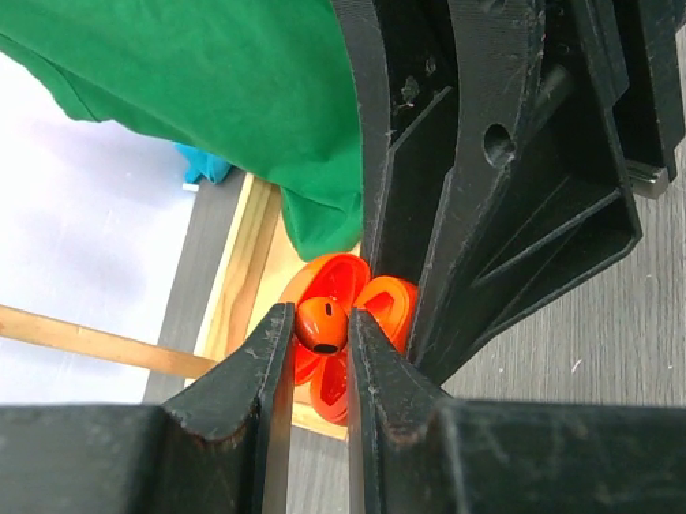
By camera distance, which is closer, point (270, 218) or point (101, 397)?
point (270, 218)

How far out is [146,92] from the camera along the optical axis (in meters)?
0.446

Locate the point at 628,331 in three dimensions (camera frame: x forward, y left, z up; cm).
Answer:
(32.8, -17.3, -4.5)

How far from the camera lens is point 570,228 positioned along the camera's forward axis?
0.161 metres

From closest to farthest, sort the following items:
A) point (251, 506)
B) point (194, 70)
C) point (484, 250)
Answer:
1. point (251, 506)
2. point (484, 250)
3. point (194, 70)

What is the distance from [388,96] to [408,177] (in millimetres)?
25

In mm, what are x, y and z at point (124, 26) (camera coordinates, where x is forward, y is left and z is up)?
(382, 160, 169)

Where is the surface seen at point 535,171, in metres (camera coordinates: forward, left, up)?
(0.143, -0.051, 0.023)

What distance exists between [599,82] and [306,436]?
40.8 cm

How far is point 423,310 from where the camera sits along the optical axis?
15.0 centimetres

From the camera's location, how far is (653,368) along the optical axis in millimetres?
312

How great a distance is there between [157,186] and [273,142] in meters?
0.304

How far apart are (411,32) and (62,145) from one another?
63.3 centimetres

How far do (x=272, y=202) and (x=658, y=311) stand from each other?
38.5cm

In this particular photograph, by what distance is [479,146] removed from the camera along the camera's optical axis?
12.6cm

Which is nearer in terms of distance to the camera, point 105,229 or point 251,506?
point 251,506

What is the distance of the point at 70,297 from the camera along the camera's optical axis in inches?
25.32

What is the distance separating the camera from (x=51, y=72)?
0.437 m

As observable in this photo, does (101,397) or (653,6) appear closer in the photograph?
(653,6)

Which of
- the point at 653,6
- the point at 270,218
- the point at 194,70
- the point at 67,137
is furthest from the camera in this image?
the point at 67,137

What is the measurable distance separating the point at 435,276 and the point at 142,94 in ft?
1.279

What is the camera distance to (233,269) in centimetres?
55.1

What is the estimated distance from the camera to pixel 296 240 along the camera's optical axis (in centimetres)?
53.5
